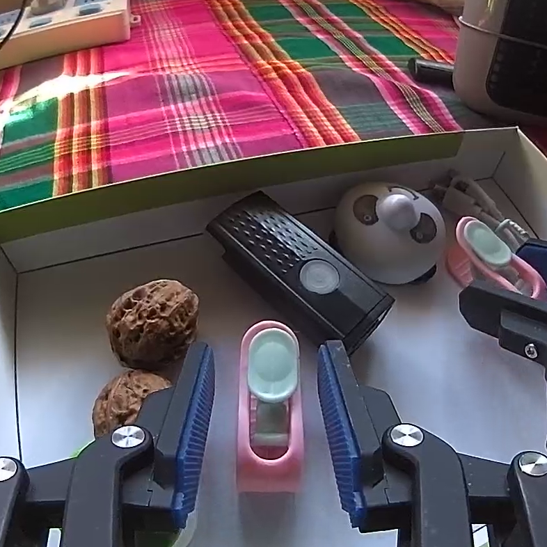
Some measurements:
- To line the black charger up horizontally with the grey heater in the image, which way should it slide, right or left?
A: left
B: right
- B
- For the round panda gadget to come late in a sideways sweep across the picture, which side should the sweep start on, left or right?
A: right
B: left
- B
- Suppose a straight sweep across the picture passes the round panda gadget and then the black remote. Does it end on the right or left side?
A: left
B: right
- A
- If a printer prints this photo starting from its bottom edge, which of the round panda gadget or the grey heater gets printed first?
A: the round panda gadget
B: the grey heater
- A
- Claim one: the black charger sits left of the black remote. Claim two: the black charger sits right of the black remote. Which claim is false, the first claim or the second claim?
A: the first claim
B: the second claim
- B
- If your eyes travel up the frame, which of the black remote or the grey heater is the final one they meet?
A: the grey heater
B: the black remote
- A
